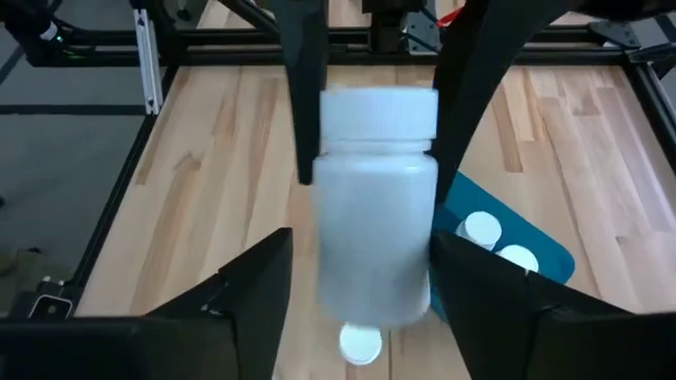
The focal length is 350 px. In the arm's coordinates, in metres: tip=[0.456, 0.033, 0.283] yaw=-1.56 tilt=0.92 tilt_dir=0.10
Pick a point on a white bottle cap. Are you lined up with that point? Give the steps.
White bottle cap: pixel (360, 338)
Spot straight below the gripper: (369, 246)
Gap right in the image ≈ -0.015 m
Gap up in the image ≈ 0.006 m, after correcting for the viewing angle (in raw pixels, the point is below the landing spot)
Image right, in the arm's axes = (cos(yaw), sin(yaw)) = (cos(-1.56), sin(-1.56)) = (0.011, -1.000)
Image up, in the arm's axes = (-sin(yaw), cos(yaw)) = (1.000, 0.011)
Move = gap right · image right + gap up · image up = -0.015 · (0.011, -1.000) + 0.006 · (1.000, 0.011) = (0.006, 0.015) m
Goal = tip + move = (0.456, 0.033) + (0.006, 0.015) = (0.462, 0.048) m
Distance to move = √(0.006² + 0.015²) = 0.016 m
Lined up (within 0.02 m)? 0.016 < 0.02, so yes
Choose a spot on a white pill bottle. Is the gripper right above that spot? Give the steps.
White pill bottle: pixel (374, 179)
Spot straight below the gripper: (369, 246)
Gap right in the image ≈ 0.002 m
Gap up in the image ≈ 0.008 m
Image right, in the arm's axes = (cos(yaw), sin(yaw)) = (cos(-1.56), sin(-1.56)) = (0.011, -1.000)
Image up, in the arm's axes = (-sin(yaw), cos(yaw)) = (1.000, 0.011)
Move = gap right · image right + gap up · image up = 0.002 · (0.011, -1.000) + 0.008 · (1.000, 0.011) = (0.008, -0.002) m
Goal = tip + move = (0.456, 0.033) + (0.008, -0.002) = (0.464, 0.031) m
Distance to move = √(0.008² + (-0.002)²) = 0.008 m
Lined up (within 0.02 m)? 0.008 < 0.02, so yes
